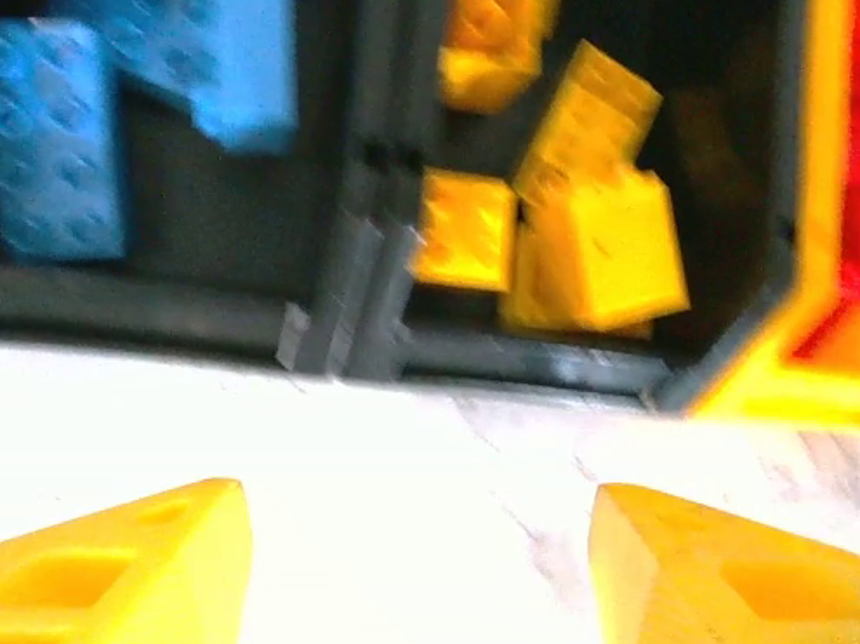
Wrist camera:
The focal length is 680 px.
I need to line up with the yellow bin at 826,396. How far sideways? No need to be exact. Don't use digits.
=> Right six inches.
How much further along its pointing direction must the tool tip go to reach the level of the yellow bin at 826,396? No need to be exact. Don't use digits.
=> Five inches.
